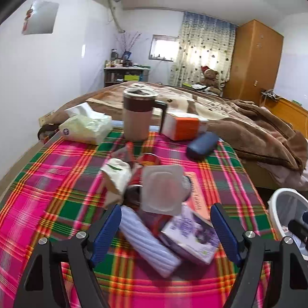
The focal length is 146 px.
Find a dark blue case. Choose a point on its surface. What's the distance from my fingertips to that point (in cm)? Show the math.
Where the fingertips would meet: at (166, 204), depth: about 13.1 cm
Dark blue case: at (203, 144), depth: about 38.8 cm
Ahead = object depth - fingertip depth = 38.8 - 13.1 = 25.7 cm
Right of the fingertips: about 9.9 cm
Down from the fingertips: about -9.3 cm
Distance = sqrt(ahead^2 + right^2 + down^2) = sqrt(25.7^2 + 9.9^2 + (-9.3)^2) = 29.1 cm
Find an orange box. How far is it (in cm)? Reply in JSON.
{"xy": [184, 128], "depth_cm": 40.3}
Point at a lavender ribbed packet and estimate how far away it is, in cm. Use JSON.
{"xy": [145, 239], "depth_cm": 16.1}
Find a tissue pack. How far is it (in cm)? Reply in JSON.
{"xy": [85, 128], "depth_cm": 31.9}
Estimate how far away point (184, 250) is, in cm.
15.1
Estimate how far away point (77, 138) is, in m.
0.332
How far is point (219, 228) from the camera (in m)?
0.093
